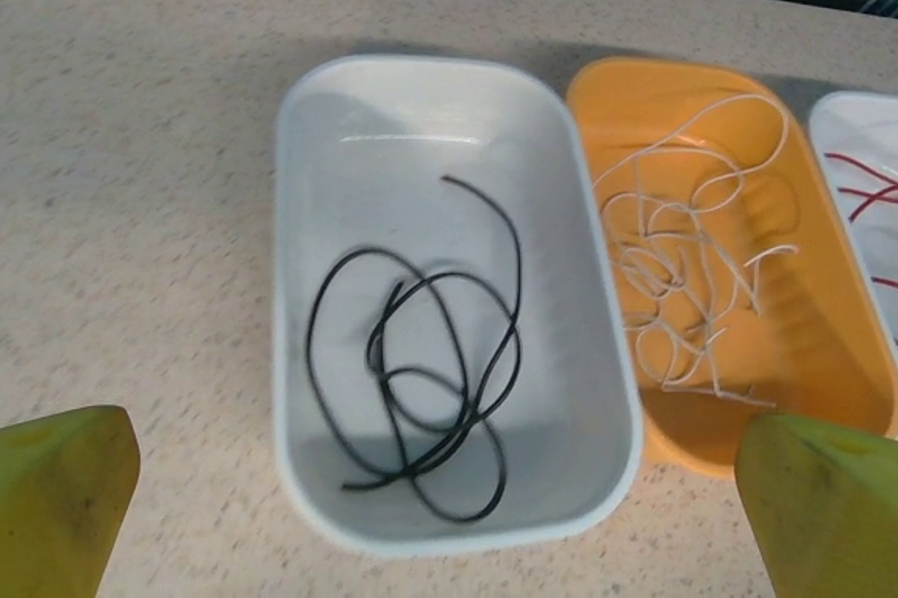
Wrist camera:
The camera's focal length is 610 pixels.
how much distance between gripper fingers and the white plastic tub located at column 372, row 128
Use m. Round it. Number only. 0.30
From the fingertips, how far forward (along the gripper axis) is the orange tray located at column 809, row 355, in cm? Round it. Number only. 22
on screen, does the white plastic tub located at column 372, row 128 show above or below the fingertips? above
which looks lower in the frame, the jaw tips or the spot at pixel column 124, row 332 the jaw tips
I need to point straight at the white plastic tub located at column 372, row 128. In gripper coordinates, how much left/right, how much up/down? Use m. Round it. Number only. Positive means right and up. -0.04, -0.05
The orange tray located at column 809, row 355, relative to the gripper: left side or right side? right
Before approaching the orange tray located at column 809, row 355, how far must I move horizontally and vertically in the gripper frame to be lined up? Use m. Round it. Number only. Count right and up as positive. 0.23, -0.16
